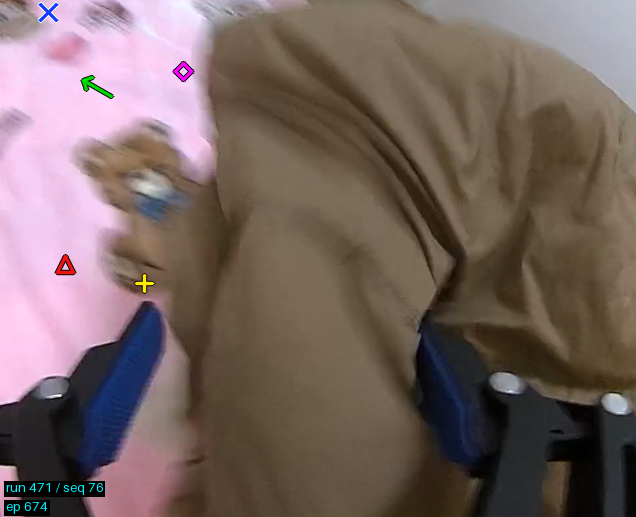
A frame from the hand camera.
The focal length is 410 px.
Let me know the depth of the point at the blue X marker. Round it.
50 centimeters.
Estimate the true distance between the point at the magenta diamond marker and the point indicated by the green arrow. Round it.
16 centimeters.
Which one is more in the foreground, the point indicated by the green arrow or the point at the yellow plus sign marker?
The point at the yellow plus sign marker.
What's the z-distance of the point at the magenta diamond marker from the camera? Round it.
56 centimeters.
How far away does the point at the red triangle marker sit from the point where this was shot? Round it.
36 centimeters.
